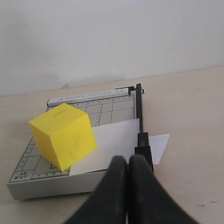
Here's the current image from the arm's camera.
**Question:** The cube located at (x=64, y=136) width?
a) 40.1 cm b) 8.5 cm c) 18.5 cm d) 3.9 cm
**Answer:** b

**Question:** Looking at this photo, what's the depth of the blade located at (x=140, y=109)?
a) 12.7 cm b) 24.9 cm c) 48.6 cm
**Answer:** c

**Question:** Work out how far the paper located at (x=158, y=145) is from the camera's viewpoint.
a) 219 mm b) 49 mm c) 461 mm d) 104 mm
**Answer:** c

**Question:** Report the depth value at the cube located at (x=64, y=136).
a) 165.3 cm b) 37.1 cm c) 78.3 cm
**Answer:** b

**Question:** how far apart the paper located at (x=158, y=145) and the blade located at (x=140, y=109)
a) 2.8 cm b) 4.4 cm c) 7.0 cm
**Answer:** c

